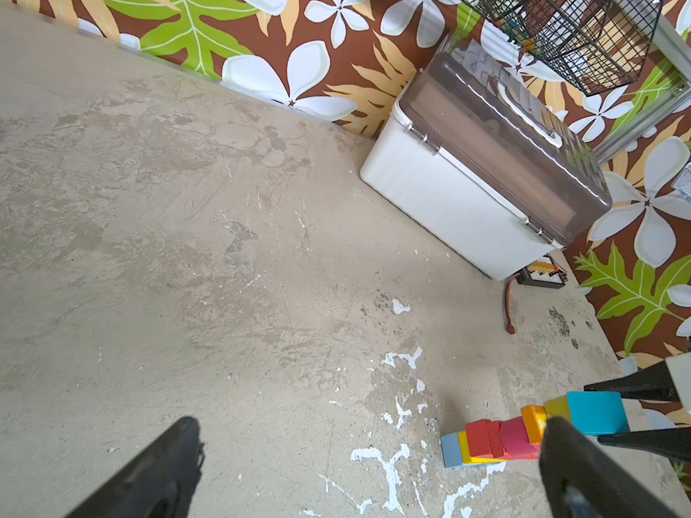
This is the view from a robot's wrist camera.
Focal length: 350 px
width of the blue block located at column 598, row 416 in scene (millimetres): 40
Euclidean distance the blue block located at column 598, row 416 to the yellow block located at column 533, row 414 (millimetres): 51
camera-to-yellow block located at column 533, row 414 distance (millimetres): 311
